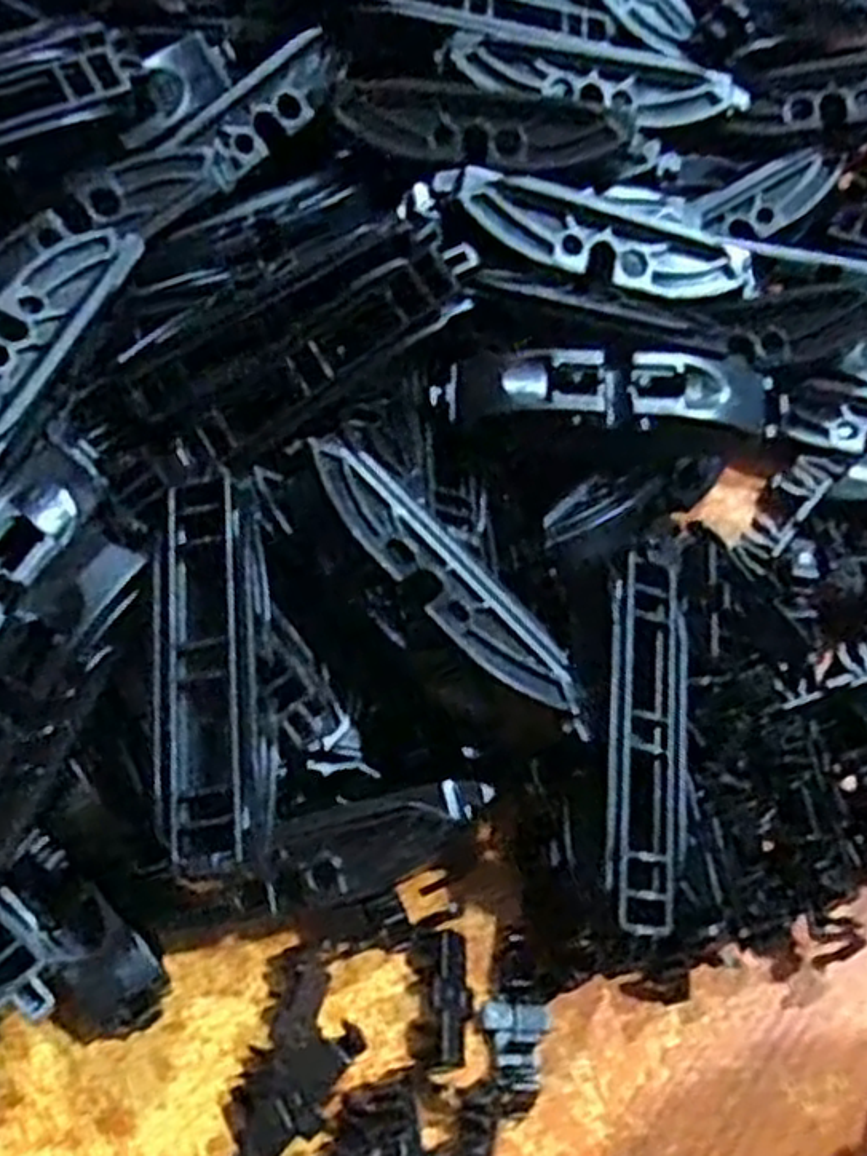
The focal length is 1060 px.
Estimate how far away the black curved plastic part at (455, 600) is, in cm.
20.8
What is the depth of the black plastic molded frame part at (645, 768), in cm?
20.9
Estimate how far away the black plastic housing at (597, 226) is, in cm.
25.8
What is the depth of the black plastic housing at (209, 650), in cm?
19.7
